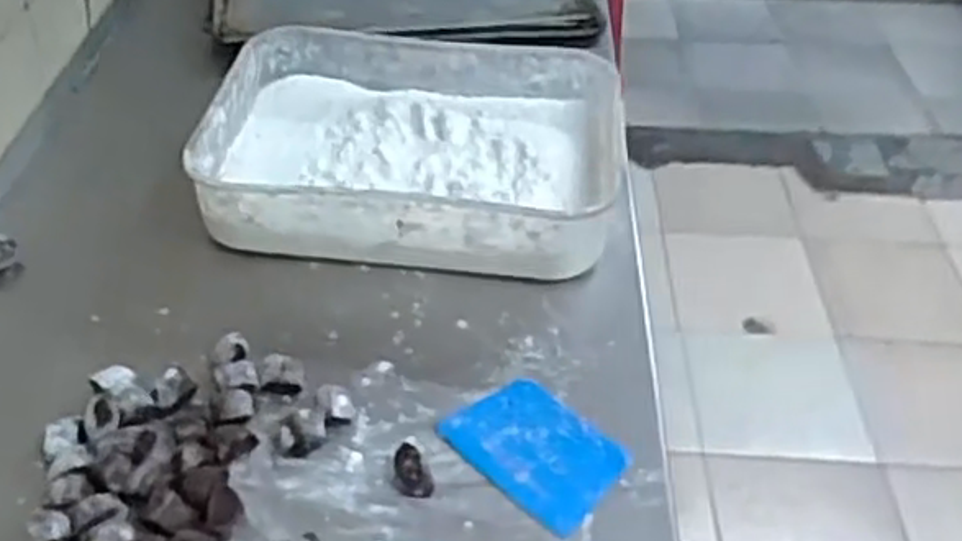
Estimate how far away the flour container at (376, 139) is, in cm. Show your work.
Edge pixels: (184, 147), (624, 189)
Physical span ≈ 43.2 cm
Apparent span = √((624 − 184)² + (189 − 147)²) = 442 px
Focal length ≈ 1070 px
Depth = focal length × physical span / apparent span = 1070 × 43.2 / 442 = 104.6 cm
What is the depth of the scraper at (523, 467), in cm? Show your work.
Edge pixels: (459, 408), (590, 516)
Physical span ≈ 12.6 cm
Apparent span = √((590 − 459)² + (516 − 408)²) = 170 px
Depth = focal length × physical span / apparent span = 1070 × 12.6 / 170 = 79.3 cm
